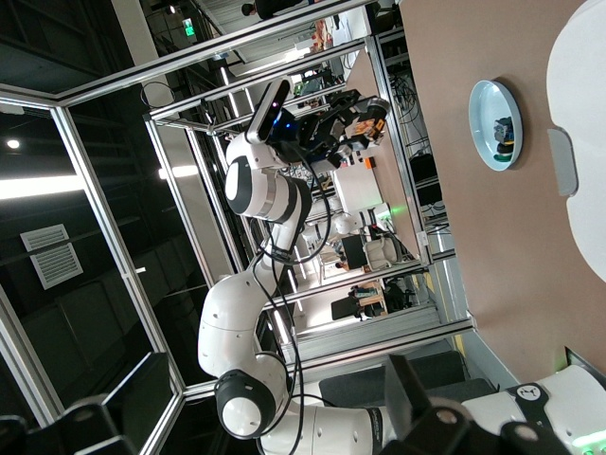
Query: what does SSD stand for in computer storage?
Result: Solid-state drive
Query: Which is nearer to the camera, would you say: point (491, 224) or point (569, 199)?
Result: point (569, 199)
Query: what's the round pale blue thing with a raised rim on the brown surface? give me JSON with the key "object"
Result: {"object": "plate"}
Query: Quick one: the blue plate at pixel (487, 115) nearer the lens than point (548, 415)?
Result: no
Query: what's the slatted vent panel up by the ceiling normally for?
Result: It lets air flow in or out of the room.
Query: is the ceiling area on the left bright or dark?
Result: It's mostly dark, with a few bright lights showing.
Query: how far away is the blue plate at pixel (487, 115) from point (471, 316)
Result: approximately 82.1 cm
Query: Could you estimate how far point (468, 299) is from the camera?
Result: approximately 131.7 cm
